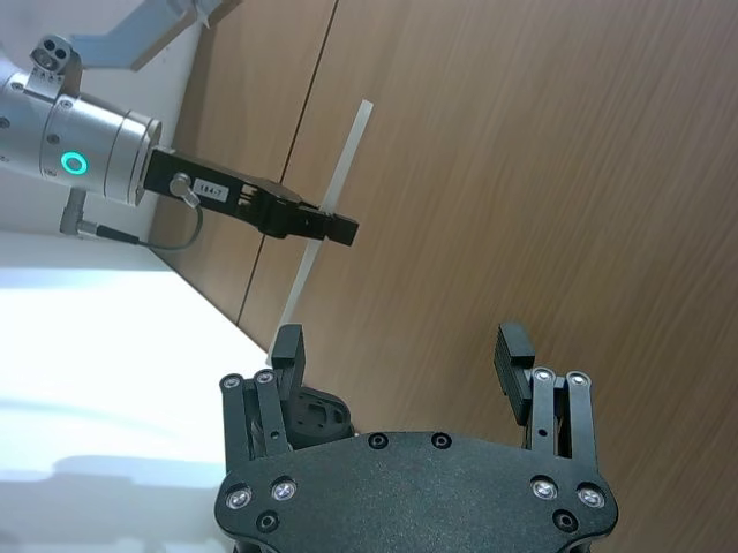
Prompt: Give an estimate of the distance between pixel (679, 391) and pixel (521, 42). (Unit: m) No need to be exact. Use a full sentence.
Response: A straight line from pixel (679, 391) to pixel (521, 42) would be 0.36 m long.

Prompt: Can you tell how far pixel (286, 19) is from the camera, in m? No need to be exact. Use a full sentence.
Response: In camera coordinates, pixel (286, 19) has a depth of 0.78 m.

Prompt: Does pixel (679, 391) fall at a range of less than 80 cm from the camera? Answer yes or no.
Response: Yes

